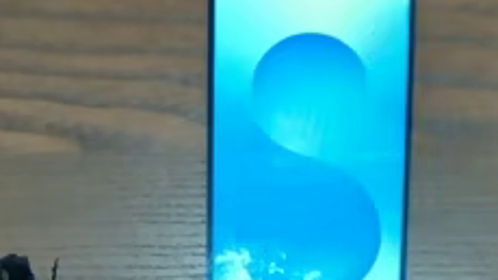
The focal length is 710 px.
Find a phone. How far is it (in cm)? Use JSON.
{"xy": [312, 5], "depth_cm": 25.6}
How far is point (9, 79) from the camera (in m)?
0.26
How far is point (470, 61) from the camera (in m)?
0.27
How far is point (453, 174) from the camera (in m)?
0.27
